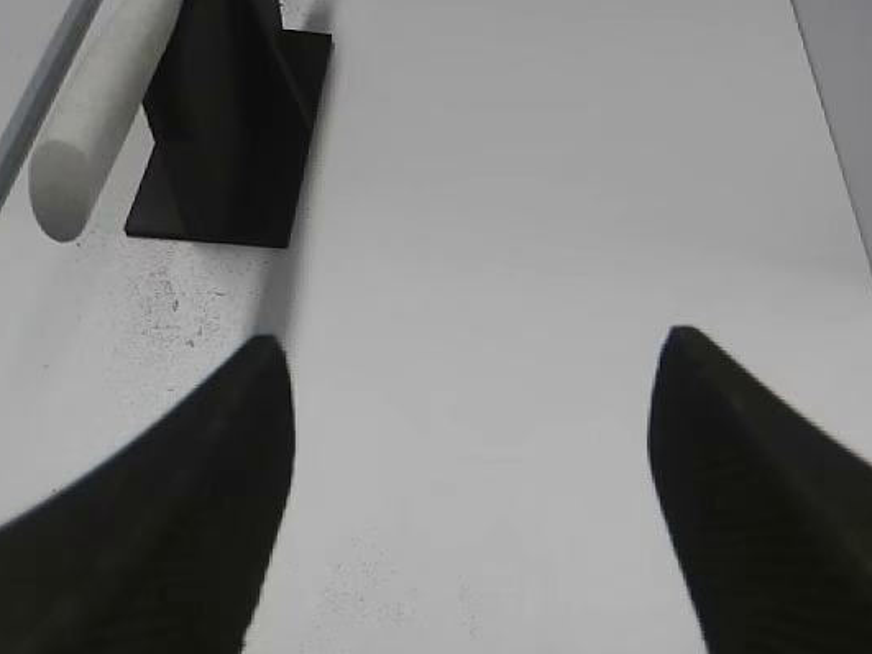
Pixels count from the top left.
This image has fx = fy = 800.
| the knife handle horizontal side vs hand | left |
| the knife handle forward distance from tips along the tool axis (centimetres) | 15.4 |
